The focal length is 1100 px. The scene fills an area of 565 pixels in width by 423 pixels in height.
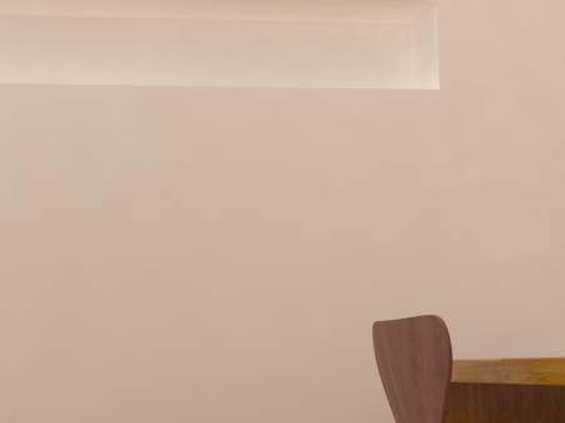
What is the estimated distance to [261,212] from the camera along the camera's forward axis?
3083 mm

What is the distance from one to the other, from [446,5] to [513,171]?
0.52 m

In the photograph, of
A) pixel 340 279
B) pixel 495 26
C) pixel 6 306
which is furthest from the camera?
pixel 495 26

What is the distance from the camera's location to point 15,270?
9.49ft

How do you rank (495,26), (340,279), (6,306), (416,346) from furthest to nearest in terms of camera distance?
(495,26) → (340,279) → (6,306) → (416,346)

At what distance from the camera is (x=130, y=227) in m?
2.99

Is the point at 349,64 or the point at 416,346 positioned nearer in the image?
the point at 416,346

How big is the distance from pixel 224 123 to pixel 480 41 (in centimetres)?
80

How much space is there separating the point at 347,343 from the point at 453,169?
59cm

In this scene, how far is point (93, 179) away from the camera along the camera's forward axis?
2980 millimetres

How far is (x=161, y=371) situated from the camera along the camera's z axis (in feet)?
9.69

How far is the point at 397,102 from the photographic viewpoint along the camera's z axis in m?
3.23

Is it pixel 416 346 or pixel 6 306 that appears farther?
pixel 6 306

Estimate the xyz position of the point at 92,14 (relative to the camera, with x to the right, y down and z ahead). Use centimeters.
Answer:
(-56, -58, 324)

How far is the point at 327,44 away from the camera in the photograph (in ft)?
11.3

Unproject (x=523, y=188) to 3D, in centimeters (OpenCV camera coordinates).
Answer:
(69, -6, 329)

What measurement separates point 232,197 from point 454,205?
0.65 m

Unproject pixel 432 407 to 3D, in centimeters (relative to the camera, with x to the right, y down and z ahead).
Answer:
(27, 36, 205)

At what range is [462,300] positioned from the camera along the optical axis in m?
3.19

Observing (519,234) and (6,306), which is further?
(519,234)

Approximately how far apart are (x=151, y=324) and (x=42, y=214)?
1.37ft

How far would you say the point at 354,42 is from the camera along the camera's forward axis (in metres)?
3.46

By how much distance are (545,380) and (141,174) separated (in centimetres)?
138
